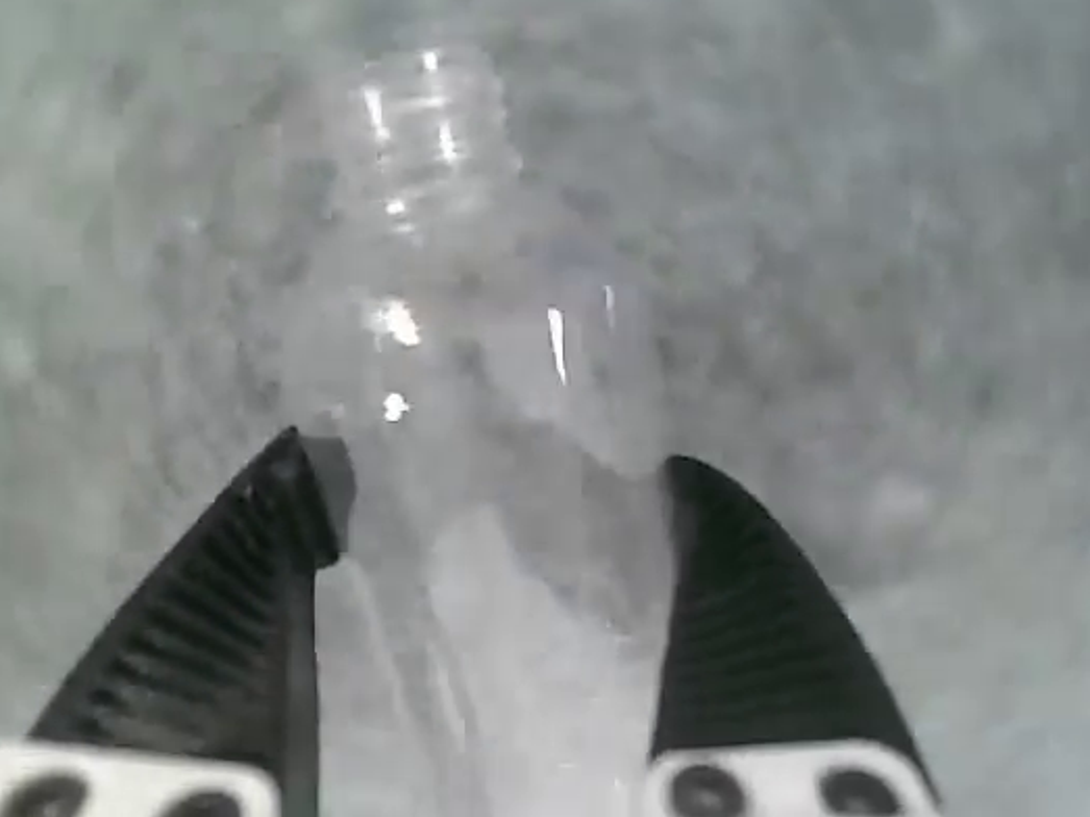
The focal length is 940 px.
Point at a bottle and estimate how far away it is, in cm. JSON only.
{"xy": [488, 386], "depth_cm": 13.2}
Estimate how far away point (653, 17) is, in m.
0.107
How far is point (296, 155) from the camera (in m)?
0.120
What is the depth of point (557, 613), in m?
0.147
